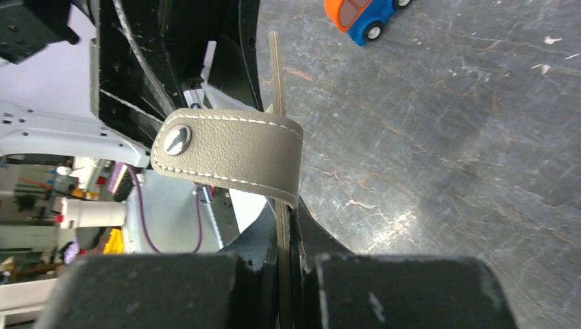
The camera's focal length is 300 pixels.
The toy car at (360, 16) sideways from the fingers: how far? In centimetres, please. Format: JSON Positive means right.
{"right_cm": 8.7}

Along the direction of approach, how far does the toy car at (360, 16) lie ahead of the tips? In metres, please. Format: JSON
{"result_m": 0.284}

